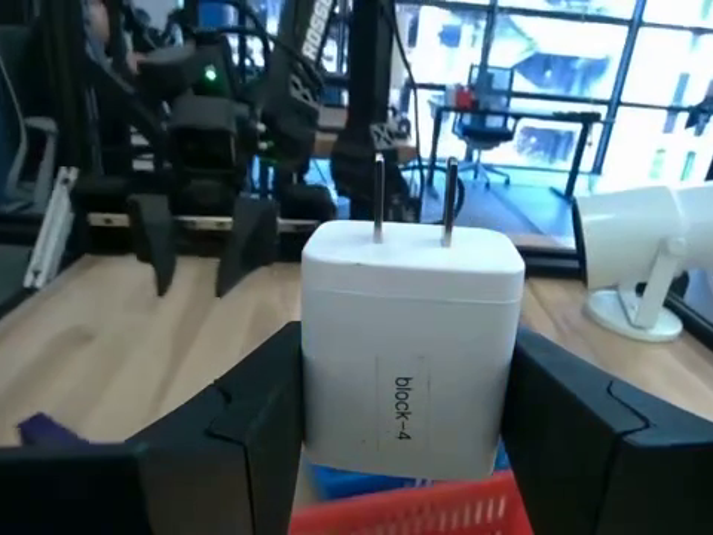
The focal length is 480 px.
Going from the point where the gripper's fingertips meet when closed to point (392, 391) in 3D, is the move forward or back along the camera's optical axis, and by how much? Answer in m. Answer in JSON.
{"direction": "back", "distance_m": 0.021}

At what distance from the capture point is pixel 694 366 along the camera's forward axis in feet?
1.573

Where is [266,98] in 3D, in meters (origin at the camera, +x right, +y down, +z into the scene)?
(-0.082, -0.154, 0.440)

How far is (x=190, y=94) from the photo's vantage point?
0.375 meters

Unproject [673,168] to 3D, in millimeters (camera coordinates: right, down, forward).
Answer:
(2509, -782, 3763)

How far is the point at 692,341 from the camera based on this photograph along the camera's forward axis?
52.8cm

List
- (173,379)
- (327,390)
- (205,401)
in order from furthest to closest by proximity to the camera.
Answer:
(173,379)
(327,390)
(205,401)

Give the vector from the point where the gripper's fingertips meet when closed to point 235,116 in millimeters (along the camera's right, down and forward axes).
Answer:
(-99, -127, 238)

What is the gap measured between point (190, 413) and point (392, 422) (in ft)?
0.132

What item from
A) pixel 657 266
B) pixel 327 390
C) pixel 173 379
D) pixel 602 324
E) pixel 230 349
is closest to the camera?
pixel 327 390

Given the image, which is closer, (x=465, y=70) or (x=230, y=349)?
(x=230, y=349)

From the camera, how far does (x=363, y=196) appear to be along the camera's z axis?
23.84 inches

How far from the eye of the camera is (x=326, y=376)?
0.089 meters

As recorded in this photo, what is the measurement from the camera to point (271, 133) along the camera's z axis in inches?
17.30

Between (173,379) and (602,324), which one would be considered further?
(602,324)

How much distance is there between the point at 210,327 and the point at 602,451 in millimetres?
455

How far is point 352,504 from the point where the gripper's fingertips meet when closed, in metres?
0.161

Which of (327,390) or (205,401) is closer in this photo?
(205,401)

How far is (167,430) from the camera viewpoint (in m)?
0.060

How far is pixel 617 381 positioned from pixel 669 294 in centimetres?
62.0

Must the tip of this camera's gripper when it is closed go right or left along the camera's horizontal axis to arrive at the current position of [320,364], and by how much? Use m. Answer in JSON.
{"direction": "left", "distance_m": 0.018}

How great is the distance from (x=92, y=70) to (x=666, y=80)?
171.13 inches

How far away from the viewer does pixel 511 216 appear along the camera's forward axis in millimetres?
3312

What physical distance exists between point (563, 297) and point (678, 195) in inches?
7.00

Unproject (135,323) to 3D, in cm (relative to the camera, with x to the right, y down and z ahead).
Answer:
(-21.8, 5.5, 47.8)

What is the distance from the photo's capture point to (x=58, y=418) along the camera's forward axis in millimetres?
351

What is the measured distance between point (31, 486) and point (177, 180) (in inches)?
13.94
